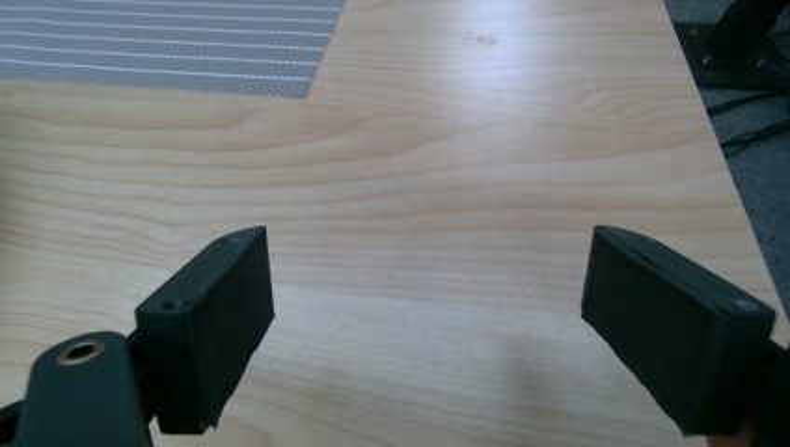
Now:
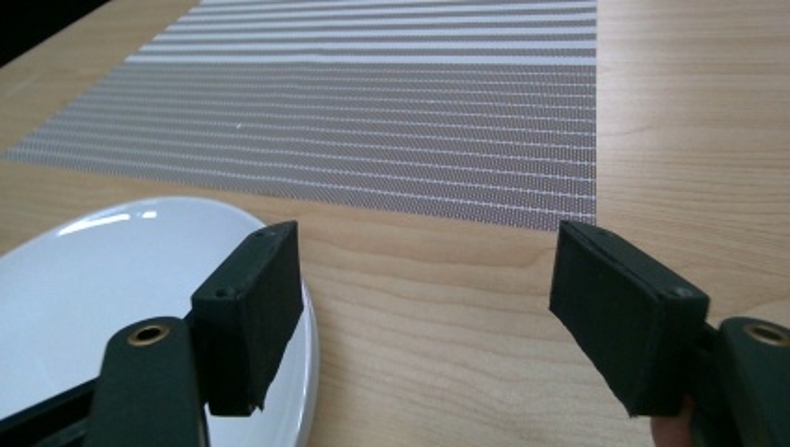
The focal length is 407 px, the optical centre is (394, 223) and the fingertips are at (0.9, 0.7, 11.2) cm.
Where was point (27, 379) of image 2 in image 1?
out of view
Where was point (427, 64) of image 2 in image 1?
out of view
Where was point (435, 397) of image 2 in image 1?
[100, 247]
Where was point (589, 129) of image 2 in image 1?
[336, 5]
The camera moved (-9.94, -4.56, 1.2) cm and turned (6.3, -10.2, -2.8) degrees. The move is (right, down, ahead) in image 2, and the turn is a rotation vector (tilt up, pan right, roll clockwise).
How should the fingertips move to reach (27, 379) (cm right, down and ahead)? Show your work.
In image 1: out of view, so can't triangulate
Depth by eye: about 18.2 cm
Right of the camera: about -16.6 cm
Down from the camera: about 7.1 cm
Offset = (right, down, depth) - fingertips = (-16.6, 7.1, 18.2) - (0.9, 0.7, 11.2) = (-17.5, 6.4, 7.0) cm
Would the fingertips close on that exact spot? no
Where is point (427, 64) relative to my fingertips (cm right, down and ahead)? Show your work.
In image 1: out of view, so can't triangulate
Depth by eye: about 31.5 cm
Right of the camera = (x - centre x) * depth / focal length = (427 - 394) * 31.5 / 407 = 2.6 cm
Down from the camera = (y - centre y) * depth / focal length = (64 - 223) * 31.5 / 407 = -12.3 cm
Offset = (right, down, depth) - fingertips = (2.6, -12.3, 31.5) - (0.9, 0.7, 11.2) = (1.7, -13.0, 20.3) cm
Would the fingertips close on that exact spot? no
